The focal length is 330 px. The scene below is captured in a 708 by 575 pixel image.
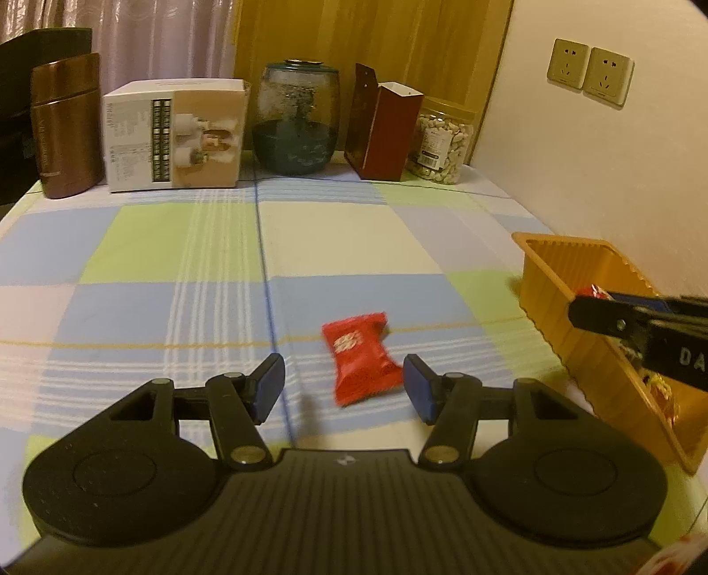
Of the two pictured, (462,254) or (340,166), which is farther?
(340,166)

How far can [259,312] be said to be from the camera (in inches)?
9.90

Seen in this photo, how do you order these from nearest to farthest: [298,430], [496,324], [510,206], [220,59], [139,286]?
[298,430] < [139,286] < [496,324] < [510,206] < [220,59]

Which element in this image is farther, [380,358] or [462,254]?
[462,254]

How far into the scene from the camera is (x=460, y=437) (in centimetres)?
6.6

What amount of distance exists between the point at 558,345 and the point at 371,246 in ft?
0.70

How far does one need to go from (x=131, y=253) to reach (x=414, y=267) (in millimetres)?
282

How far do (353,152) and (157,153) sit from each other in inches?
11.90

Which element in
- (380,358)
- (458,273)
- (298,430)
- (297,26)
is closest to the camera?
(298,430)

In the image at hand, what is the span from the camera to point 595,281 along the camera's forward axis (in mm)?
345

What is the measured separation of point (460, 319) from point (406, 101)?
1.047 ft

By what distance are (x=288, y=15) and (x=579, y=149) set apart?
20.22 inches

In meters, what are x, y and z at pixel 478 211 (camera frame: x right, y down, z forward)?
(0.206, -0.107, 0.478)

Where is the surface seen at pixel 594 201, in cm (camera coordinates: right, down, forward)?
(38.8, -12.3, 39.8)

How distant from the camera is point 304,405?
0.635 ft

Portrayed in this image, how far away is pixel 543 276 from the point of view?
0.25 meters

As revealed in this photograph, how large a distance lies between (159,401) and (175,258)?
0.24 metres

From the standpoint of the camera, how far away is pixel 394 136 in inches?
17.77

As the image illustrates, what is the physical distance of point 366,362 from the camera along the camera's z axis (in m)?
0.20

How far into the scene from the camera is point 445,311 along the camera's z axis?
284 millimetres

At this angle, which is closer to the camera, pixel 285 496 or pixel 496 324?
pixel 285 496

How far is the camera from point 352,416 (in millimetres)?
192

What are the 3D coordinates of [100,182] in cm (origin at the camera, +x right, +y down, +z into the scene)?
(-35.4, -14.1, 36.9)
